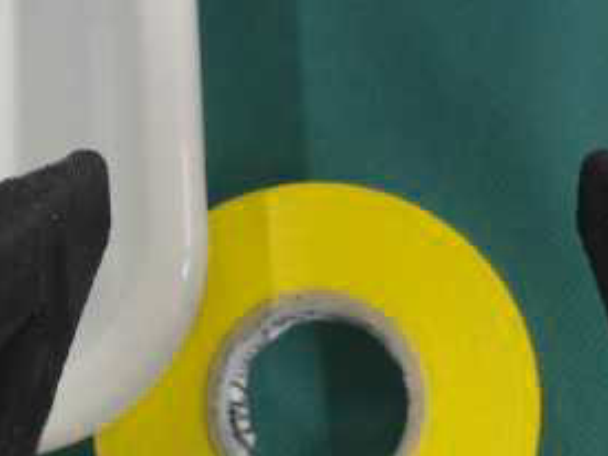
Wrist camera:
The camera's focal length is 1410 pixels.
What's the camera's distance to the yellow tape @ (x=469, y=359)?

23.3 cm.

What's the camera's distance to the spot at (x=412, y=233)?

23.8 cm.

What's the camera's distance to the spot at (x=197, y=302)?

21.8 cm.

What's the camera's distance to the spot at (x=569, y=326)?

25.1 cm.

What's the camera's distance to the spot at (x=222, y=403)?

24.3 cm.

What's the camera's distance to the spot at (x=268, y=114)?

26.3 cm.

